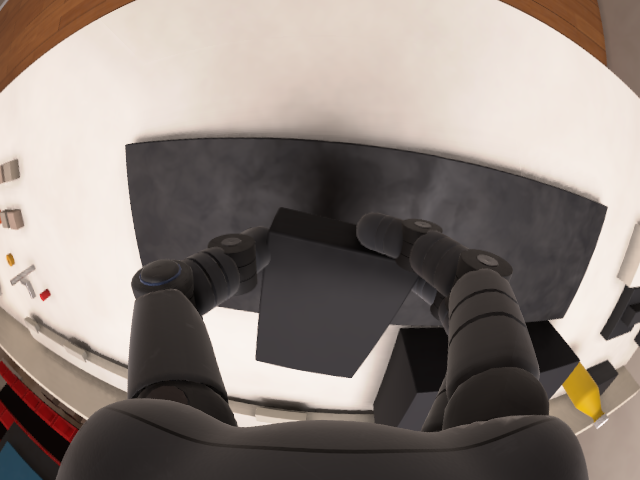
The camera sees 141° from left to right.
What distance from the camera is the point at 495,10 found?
0.583 ft

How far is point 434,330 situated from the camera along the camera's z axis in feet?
1.148

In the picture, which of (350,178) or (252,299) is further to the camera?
(252,299)

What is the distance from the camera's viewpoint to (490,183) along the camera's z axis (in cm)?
24.6

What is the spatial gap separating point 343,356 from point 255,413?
0.359 metres

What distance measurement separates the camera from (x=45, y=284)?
0.404m

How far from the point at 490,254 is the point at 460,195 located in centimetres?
19.0

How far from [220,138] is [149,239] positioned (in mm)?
171

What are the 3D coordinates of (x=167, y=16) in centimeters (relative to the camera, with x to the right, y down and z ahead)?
(-19.3, -28.3, 20.2)

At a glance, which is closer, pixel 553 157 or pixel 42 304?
pixel 553 157

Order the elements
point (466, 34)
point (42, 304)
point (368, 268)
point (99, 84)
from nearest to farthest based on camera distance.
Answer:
point (368, 268)
point (466, 34)
point (99, 84)
point (42, 304)

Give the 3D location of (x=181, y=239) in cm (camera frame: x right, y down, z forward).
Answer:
(-17.3, -0.1, 29.4)

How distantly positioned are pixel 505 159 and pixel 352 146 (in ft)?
0.651

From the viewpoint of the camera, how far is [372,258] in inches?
5.44

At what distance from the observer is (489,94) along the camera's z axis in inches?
8.93

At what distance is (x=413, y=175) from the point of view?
25.0cm

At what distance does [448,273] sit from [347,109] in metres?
0.219

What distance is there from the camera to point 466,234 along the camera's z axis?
0.271m

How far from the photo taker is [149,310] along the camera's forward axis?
0.226ft

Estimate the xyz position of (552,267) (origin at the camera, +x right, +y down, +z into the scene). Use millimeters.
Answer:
(350, 41, 281)

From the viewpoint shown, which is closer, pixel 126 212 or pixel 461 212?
pixel 461 212

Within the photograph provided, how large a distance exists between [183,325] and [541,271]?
426mm

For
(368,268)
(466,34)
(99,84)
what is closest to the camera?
(368,268)
